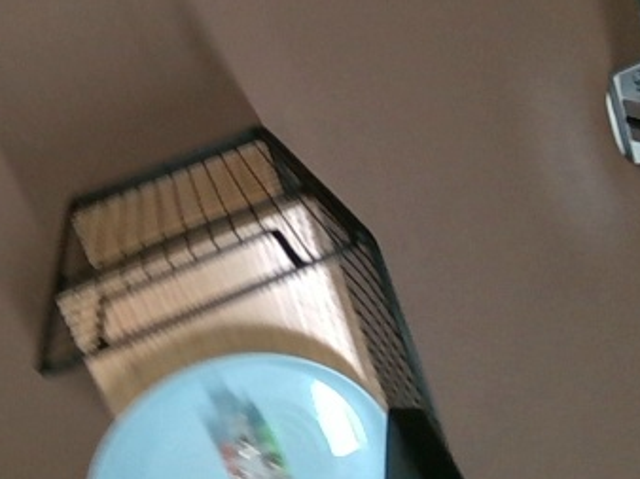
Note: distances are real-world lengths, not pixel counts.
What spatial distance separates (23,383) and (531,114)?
0.454 meters

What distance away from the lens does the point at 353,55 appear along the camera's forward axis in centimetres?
54.8

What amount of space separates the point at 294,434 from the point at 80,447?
0.245m

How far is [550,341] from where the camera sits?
678 mm

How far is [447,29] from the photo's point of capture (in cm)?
56.0

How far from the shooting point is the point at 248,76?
53.3 centimetres

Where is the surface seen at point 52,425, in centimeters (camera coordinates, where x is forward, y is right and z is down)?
(58.3, -21.6, 15.0)

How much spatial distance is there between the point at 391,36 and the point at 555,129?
16.0cm

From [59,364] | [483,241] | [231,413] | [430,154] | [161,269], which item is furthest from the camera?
[483,241]

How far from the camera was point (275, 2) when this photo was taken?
1.705 feet

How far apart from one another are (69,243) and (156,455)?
0.458 feet

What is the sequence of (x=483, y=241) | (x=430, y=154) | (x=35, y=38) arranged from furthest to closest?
(x=483, y=241) > (x=430, y=154) > (x=35, y=38)

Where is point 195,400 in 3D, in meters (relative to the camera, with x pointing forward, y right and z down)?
(0.420, -0.071, 0.091)

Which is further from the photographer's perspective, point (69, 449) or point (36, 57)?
point (69, 449)

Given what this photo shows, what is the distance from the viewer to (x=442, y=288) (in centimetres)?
63.3

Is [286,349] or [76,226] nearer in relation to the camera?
[286,349]

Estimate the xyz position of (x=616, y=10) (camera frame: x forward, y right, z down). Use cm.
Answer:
(59.0, 22.8, -17.9)

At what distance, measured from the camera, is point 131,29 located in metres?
0.500

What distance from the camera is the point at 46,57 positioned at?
491mm

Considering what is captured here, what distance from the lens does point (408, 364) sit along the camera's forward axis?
351 millimetres

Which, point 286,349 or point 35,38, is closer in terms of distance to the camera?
point 286,349

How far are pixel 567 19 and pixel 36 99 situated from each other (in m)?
0.406

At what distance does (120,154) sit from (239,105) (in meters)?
0.096
